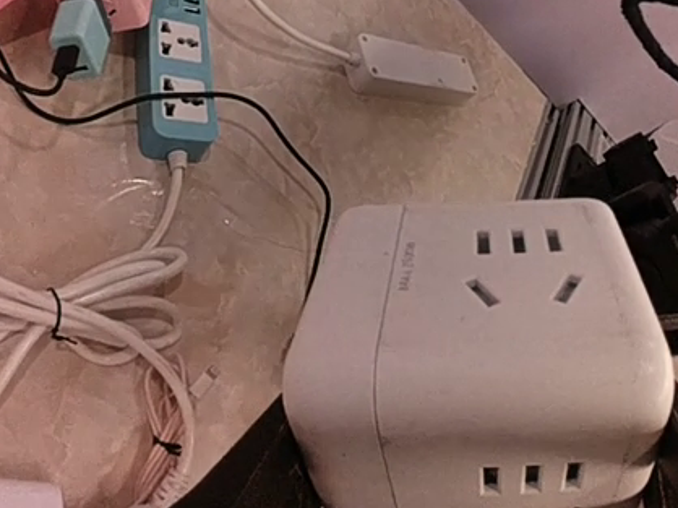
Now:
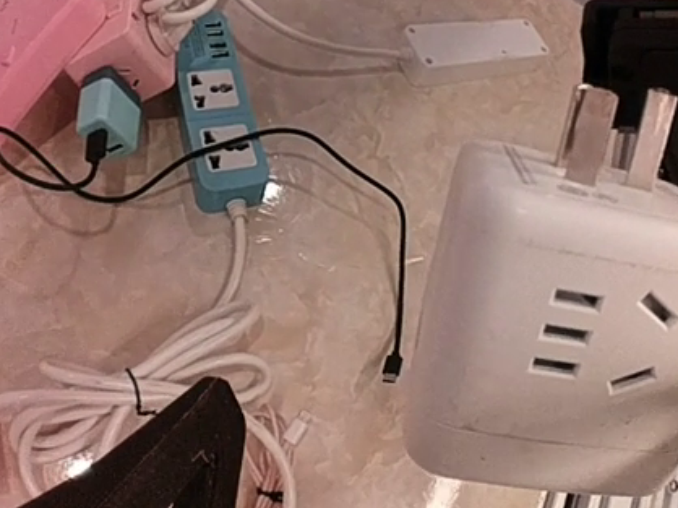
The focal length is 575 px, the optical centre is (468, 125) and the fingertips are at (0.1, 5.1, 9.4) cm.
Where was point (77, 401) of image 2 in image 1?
out of view
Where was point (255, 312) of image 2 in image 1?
[180, 262]
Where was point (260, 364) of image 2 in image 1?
[175, 314]
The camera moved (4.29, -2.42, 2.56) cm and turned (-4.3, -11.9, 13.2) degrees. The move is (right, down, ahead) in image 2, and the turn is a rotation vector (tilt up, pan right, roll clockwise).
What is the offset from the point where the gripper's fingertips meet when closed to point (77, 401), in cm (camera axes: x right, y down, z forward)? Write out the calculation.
In image 1: out of view, so can't triangulate
Depth by eye ≈ 21.7 cm
Right of the camera ≈ -19.6 cm
Down from the camera ≈ 13.8 cm
Offset = (right, down, depth) - fingertips = (-19.6, 13.8, 21.7) - (0.1, 5.1, 9.4) = (-19.7, 8.7, 12.3) cm
Would closing now pinch that exact spot? no
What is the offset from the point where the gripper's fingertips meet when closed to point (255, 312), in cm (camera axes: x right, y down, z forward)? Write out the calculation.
In image 1: (180, 262)
Lens distortion: noticeable, but triangulation still works here
With the camera's turn undone = (180, 262) rotated by (4.3, 11.9, -13.2) degrees = (349, 253)
Disparity in x = 349 - 255 = 94 px
Pixels from centre = 349 - 468 = -119 px
Depth = (focal length * move right - pixels from centre * move ahead) / disparity = (575 * 4.29 - (-119) * 2.56) / 94 = (2466.75 - (-304.64)) / 94 = 2771.39 / 94 = 29.5 cm
Right of the camera ≈ -12.0 cm
Down from the camera ≈ 10.5 cm
Offset = (right, down, depth) - fingertips = (-12.0, 10.5, 29.5) - (0.1, 5.1, 9.4) = (-12.1, 5.4, 20.1) cm
Would closing now pinch that exact spot? no
